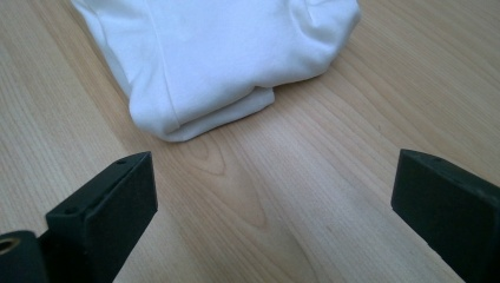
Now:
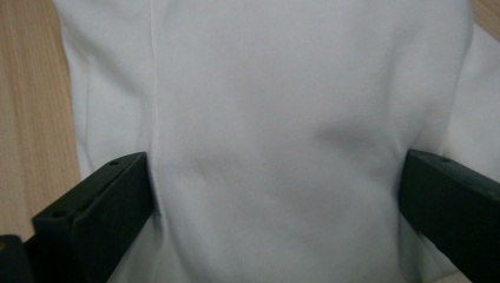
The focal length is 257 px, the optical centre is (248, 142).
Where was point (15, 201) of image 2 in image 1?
[75, 85]
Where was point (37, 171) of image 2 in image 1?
[83, 71]
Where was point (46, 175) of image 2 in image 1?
[89, 72]
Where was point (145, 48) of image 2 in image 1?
[135, 1]
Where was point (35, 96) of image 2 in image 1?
[68, 35]
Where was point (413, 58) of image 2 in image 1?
out of view
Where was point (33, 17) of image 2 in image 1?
out of view
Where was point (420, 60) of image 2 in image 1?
out of view
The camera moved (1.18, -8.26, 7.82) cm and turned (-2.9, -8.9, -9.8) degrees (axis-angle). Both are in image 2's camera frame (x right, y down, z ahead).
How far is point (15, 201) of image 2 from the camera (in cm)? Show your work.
In image 1: (75, 85)
Lens distortion: small
Corrected for the turn = (75, 85) rotated by (2.9, 8.9, 9.8) degrees = (138, 53)
Disparity in y = 53 − 201 = -148 px
Pixels from centre = 53 − 142 = -89 px
Depth = (focal length × move down − pixels from centre × move ahead) ÷ disparity = (257 × (-8.26) − (-89) × 7.82) ÷ (-148) = (-2122.82 − (-695.98)) ÷ (-148) = -1426.84 ÷ (-148) = 9.6 cm
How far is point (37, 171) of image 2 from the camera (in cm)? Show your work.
In image 1: (83, 71)
Lens distortion: small
Corrected for the turn = (83, 71) rotated by (2.9, 8.9, 9.8) degrees = (146, 41)
Disparity in y = 41 − 171 = -130 px
Pixels from centre = 41 − 142 = -101 px
Depth = (focal length × move down − pixels from centre × move ahead) ÷ disparity = (257 × (-8.26) − (-101) × 7.82) ÷ (-130) = (-2122.82 − (-789.82)) ÷ (-130) = -1333 ÷ (-130) = 10.3 cm
